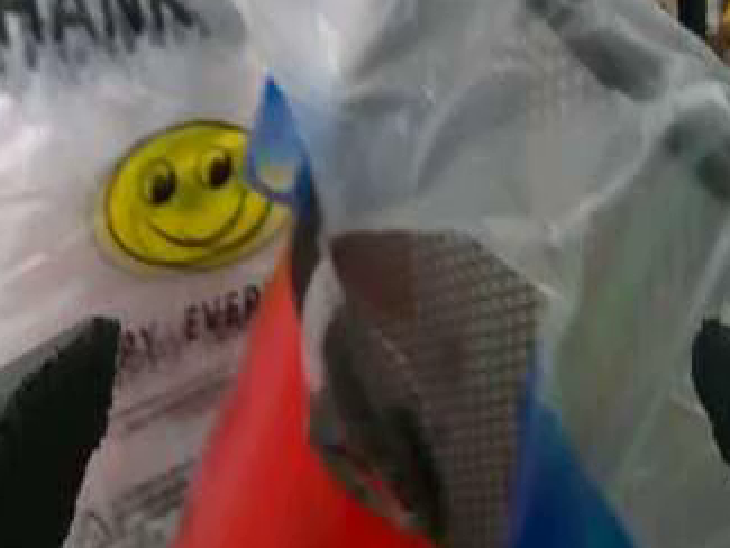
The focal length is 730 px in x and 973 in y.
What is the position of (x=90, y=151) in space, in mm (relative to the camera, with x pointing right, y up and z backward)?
(-144, 48, -381)

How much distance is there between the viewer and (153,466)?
0.394 m

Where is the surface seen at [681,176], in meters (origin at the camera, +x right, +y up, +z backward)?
(0.063, 0.014, -0.148)

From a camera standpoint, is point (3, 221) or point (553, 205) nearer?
point (553, 205)

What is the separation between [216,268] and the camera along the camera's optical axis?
0.428 meters

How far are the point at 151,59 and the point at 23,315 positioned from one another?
0.415 ft

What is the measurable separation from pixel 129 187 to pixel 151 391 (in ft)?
0.279

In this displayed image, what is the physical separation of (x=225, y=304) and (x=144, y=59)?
0.112m

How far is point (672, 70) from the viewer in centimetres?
15.2

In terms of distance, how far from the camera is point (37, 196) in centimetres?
36.0

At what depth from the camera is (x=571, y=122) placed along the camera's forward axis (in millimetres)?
155

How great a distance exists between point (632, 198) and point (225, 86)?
321mm

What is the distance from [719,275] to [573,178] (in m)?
0.034

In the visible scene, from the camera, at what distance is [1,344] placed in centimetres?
34.5

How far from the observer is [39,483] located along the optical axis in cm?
9.9

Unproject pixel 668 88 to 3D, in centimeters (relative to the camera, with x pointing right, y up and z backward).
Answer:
(6.1, 2.8, -15.0)

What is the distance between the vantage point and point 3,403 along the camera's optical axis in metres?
0.093

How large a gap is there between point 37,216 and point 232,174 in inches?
4.54

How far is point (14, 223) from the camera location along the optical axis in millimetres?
353
